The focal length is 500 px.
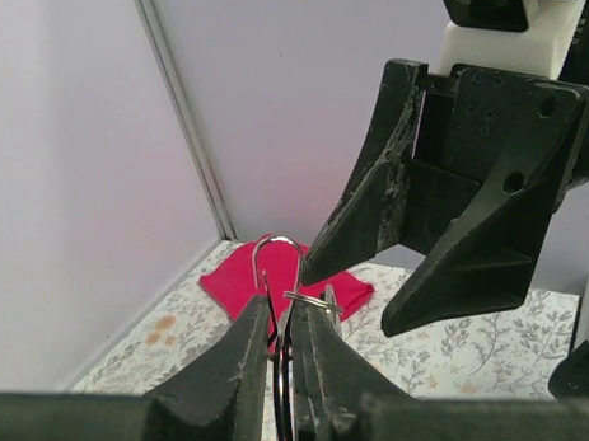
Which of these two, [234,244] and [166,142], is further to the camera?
[234,244]

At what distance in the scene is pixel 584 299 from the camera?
0.727m

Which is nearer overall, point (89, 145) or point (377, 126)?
point (377, 126)

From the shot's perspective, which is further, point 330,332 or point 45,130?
point 45,130

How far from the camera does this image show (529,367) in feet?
2.137

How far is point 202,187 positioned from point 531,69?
0.916 m

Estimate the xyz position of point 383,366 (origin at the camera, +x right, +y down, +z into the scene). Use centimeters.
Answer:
(12.9, 21.3, 70.8)

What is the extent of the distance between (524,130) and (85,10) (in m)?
0.811

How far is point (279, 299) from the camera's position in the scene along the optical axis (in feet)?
2.828

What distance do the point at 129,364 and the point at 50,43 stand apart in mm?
534

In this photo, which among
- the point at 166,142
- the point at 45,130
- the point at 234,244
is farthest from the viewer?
the point at 234,244

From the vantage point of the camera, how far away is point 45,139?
0.779m

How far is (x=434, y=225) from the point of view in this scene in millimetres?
264

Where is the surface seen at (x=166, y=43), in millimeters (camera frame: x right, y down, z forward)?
(-241, -331, 941)

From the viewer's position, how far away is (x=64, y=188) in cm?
81.3

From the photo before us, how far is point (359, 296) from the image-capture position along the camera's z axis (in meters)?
0.829

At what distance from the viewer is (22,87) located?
743 mm

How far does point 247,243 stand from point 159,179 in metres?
0.218

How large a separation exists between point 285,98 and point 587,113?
2.354 feet

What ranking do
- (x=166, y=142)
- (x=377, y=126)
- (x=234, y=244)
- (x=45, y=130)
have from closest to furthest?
(x=377, y=126) → (x=45, y=130) → (x=166, y=142) → (x=234, y=244)

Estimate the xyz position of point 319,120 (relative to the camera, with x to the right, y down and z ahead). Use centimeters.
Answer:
(4.4, -17.4, 87.4)

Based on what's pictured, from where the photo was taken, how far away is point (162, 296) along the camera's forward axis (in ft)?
3.230

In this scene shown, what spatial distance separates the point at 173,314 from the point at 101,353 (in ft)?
0.476
